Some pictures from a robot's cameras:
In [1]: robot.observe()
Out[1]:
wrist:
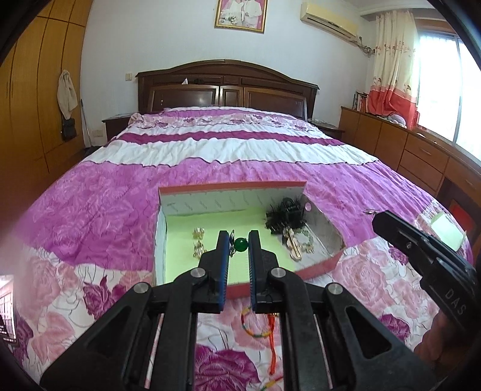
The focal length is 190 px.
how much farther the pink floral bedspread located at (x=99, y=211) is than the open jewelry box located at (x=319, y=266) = 0.09 m
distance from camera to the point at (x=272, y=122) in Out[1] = 1.36 m
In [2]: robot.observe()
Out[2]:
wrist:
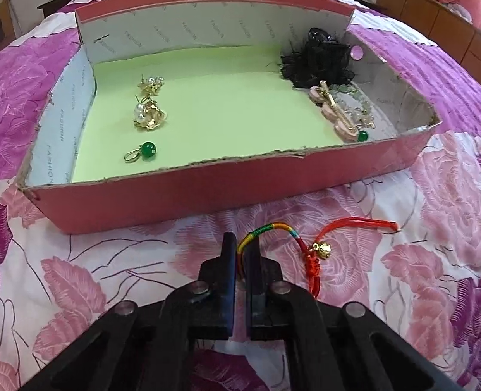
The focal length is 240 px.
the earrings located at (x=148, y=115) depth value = 0.16 m
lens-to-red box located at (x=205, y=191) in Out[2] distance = 0.11 m
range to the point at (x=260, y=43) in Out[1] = 1.55 m
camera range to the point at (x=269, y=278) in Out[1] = 0.07 m
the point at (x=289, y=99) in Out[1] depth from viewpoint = 1.84 m
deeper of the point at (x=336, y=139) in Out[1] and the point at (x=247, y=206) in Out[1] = the point at (x=336, y=139) in Out[1]
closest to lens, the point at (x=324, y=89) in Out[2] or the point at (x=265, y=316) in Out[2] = the point at (x=265, y=316) in Out[2]
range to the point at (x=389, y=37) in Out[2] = 0.41 m
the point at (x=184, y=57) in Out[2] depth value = 0.19 m
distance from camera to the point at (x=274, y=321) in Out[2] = 0.07 m
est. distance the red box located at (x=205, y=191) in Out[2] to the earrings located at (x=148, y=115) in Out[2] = 0.09 m
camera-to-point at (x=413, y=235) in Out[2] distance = 0.13 m
